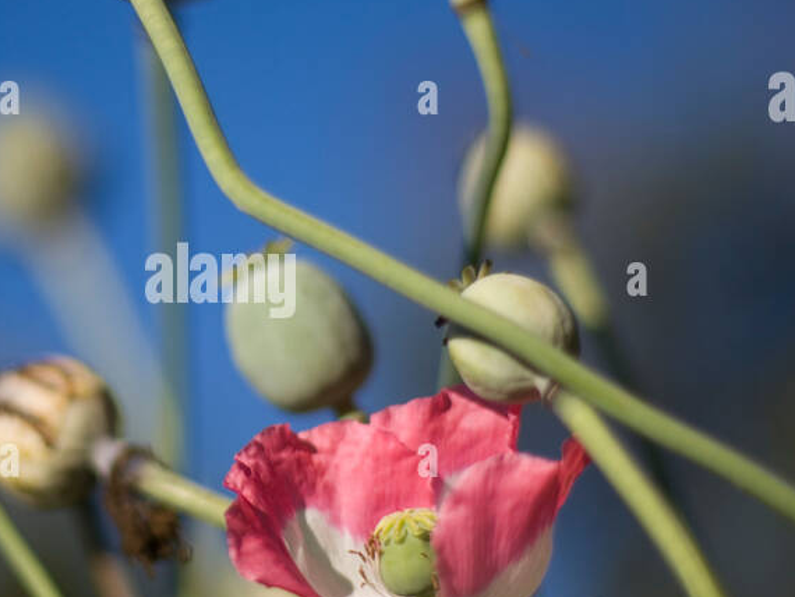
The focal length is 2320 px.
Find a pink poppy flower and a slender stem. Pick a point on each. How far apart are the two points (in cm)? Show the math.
Pink poppy flower: at (394, 498), depth ≈ 51.7 cm
Slender stem: at (16, 558), depth ≈ 55.0 cm
Difference in the image plane ≈ 8.9 cm
Depth difference = 55.0 - 51.7 = 3.3 cm
Total distance = sqrt(difference in the image plane^2 + depth difference^2) = sqrt(8.9^2 + 3.3^2) = 9.5 cm
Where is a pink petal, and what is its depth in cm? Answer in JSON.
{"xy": [321, 512], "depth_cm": 51.9}
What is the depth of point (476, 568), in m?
0.500
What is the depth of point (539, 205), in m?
0.718
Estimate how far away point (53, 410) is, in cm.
61.1
